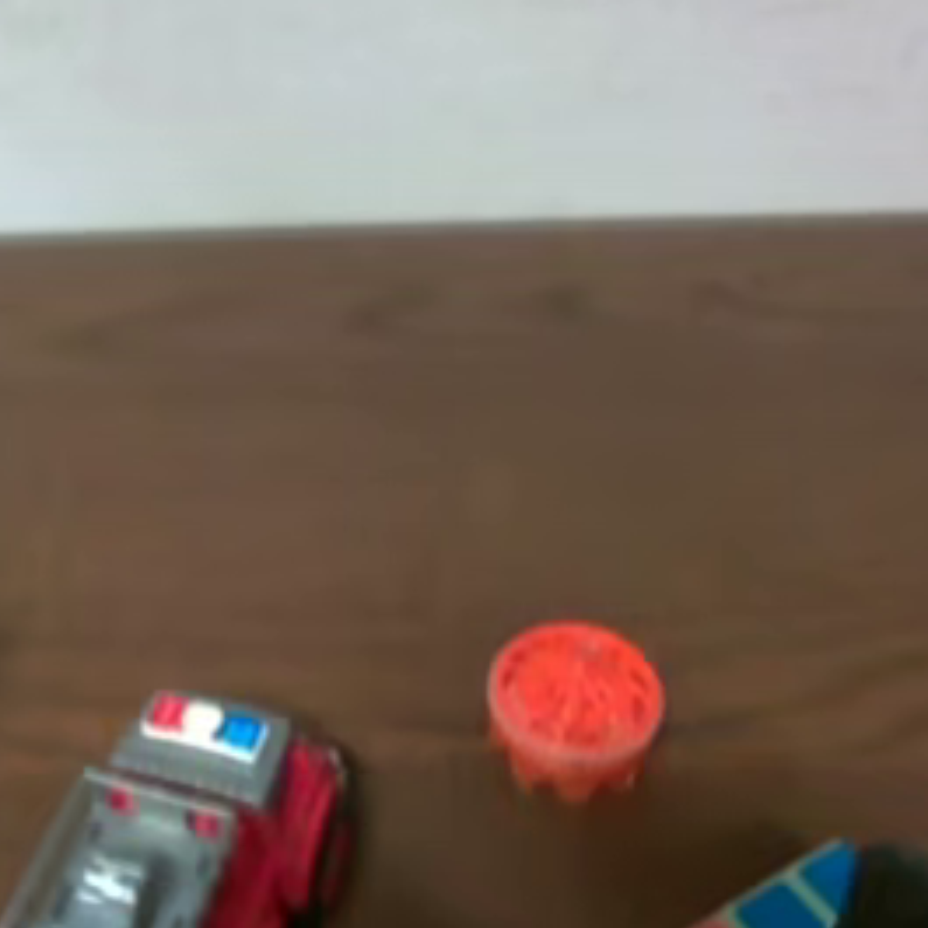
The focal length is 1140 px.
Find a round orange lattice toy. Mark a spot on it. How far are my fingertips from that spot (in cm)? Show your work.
Where the fingertips would meet: pixel (295, 920), depth: about 9.5 cm
Round orange lattice toy: pixel (576, 695), depth: about 33.8 cm
Forward = object depth - fingertip depth = 33.8 - 9.5 = 24.3 cm
Right of the fingertips: about 8.3 cm
Down from the fingertips: about 2.2 cm
Straight-line distance = sqrt(forward^2 + right^2 + down^2) = sqrt(24.3^2 + 8.3^2 + 2.2^2) = 25.8 cm
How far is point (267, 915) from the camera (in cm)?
27.5
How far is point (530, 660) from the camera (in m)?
0.349
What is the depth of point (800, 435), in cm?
45.9
